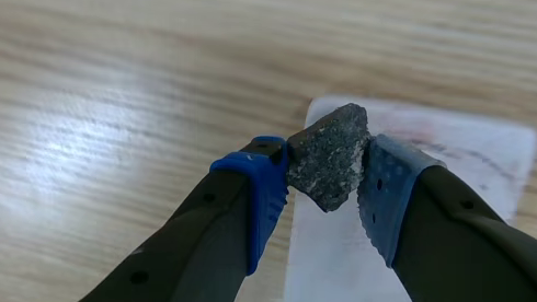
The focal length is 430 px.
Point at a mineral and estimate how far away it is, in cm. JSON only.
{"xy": [330, 152], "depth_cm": 13.0}
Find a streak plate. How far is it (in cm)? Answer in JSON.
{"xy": [458, 163], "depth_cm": 13.2}
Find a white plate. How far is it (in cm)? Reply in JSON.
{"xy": [343, 283], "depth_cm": 15.1}
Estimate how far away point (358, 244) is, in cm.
14.2
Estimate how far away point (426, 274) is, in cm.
10.5
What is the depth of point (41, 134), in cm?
16.5
